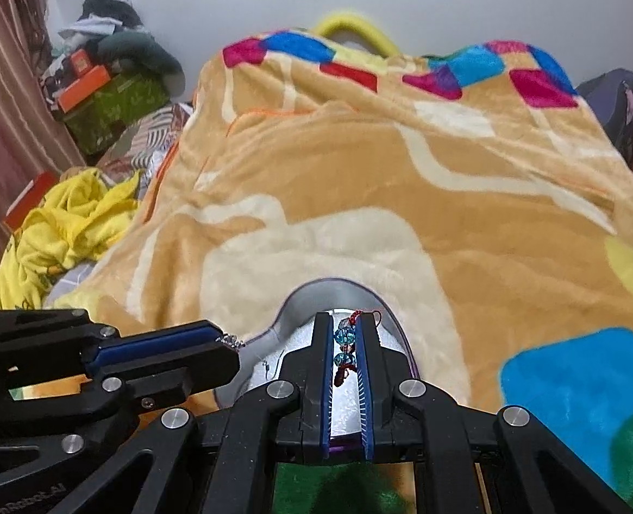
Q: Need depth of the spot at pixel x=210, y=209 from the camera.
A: 302 mm
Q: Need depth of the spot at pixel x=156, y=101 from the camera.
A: 1516 mm
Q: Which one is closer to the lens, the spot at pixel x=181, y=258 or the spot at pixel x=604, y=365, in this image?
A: the spot at pixel x=604, y=365
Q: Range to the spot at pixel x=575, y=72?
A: 920 mm
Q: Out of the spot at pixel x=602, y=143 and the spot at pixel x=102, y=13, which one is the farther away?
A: the spot at pixel x=102, y=13
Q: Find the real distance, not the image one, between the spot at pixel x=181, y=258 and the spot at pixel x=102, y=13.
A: 1806 mm
